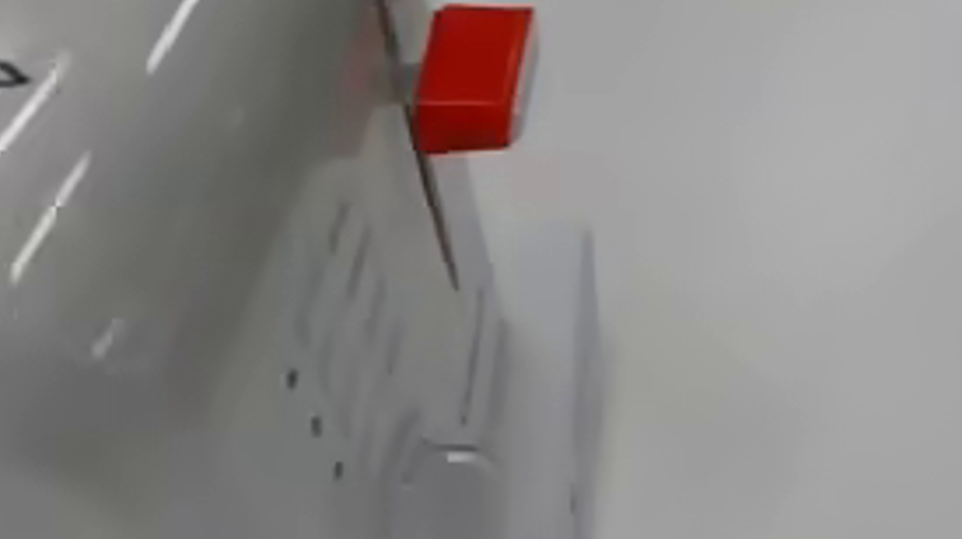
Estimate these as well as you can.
how wide the lever is (m)?
0.022 m
